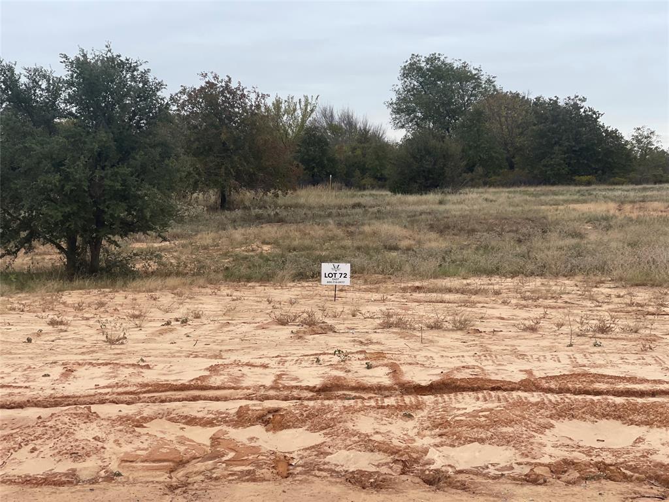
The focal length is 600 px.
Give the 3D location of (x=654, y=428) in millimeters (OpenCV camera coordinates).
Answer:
(2576, 1426, 4828)

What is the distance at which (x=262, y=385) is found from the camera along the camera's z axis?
5.73 m

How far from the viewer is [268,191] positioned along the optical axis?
111ft

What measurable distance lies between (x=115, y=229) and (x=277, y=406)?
402 inches

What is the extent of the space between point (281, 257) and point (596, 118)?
152 ft

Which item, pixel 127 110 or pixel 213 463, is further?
pixel 127 110

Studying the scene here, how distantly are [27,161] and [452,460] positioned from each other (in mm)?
11783

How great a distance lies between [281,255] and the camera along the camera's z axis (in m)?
17.0

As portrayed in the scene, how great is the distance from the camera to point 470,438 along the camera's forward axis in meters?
4.74

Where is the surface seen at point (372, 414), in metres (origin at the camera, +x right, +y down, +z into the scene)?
(0.32, 1.40, 5.15)

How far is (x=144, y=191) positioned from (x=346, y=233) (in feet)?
29.8

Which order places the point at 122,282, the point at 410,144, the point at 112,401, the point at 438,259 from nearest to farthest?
the point at 112,401 < the point at 122,282 < the point at 438,259 < the point at 410,144

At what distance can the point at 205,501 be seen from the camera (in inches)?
164

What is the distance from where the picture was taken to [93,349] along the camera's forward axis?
7086mm

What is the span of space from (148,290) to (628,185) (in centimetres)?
4305

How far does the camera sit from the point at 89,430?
497 cm

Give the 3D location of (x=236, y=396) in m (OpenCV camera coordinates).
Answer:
(-0.90, 1.34, 5.52)

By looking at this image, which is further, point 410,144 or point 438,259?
point 410,144

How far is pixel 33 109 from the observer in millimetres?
13844

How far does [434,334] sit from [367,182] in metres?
46.0

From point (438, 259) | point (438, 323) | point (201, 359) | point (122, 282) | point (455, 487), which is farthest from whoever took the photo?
point (438, 259)

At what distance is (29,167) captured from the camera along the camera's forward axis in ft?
43.2

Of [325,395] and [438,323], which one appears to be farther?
[438,323]
